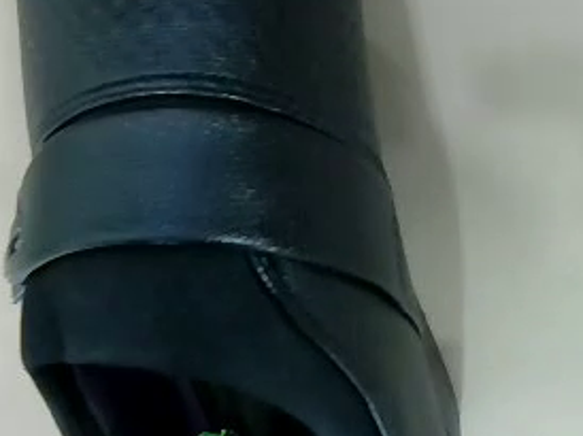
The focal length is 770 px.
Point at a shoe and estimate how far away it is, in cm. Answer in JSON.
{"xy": [190, 47], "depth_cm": 12.0}
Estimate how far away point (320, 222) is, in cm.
12.2
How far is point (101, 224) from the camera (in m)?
0.112
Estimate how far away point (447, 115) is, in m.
0.192
